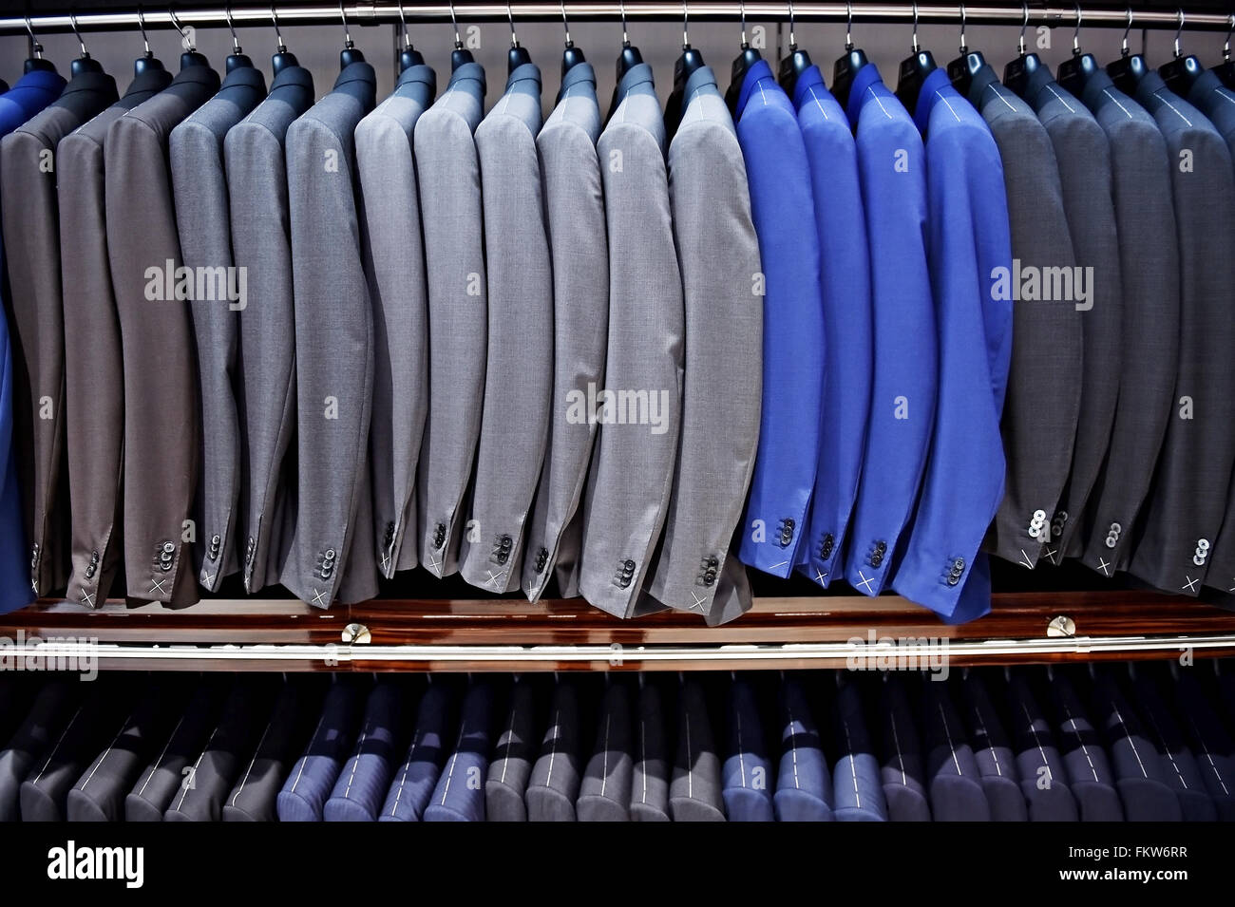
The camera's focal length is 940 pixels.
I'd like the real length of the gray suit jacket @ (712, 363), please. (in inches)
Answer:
26.5
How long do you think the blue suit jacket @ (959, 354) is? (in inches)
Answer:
26.2
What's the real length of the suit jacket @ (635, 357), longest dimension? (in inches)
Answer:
26.5
